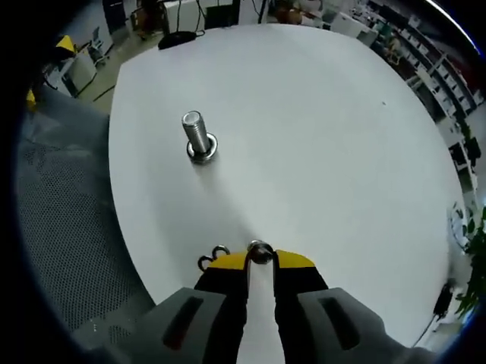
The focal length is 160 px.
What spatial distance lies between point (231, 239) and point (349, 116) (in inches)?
10.95

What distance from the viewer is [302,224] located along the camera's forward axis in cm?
17.3

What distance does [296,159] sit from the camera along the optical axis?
0.198 meters

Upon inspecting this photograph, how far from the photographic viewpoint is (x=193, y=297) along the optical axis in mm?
53

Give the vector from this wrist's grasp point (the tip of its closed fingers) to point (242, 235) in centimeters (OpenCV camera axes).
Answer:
(-2.5, 0.1, 3.5)

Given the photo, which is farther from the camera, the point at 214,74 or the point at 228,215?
the point at 214,74

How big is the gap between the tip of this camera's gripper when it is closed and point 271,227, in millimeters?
42

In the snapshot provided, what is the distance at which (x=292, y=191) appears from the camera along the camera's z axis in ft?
0.606

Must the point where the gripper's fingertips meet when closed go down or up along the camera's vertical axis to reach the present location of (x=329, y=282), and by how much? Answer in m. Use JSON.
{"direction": "down", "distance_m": 0.069}

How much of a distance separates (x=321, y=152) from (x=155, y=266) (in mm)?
256

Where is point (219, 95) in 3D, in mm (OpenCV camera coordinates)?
(-55, -135, 221)

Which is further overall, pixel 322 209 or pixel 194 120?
pixel 322 209

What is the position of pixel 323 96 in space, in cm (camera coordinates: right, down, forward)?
(12.9, -16.1, 25.0)

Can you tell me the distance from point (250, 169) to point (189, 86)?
0.610ft

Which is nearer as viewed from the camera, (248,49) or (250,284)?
(250,284)

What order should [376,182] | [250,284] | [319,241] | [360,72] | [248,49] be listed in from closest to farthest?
[250,284]
[319,241]
[376,182]
[248,49]
[360,72]

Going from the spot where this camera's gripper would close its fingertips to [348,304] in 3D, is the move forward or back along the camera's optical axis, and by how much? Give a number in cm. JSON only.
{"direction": "back", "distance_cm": 8.5}

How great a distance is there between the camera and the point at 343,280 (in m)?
0.155

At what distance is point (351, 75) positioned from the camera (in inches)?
12.16

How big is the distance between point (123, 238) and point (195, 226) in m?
0.105

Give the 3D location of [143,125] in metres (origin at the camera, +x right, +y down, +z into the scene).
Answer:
(-0.170, -0.086, 0.192)

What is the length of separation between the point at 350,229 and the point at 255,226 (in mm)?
125

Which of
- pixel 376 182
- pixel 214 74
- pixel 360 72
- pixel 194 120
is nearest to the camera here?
pixel 194 120

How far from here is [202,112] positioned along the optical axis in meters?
0.207

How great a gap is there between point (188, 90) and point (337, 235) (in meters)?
0.309

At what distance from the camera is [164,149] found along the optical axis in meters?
0.183

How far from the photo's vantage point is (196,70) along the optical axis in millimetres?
240
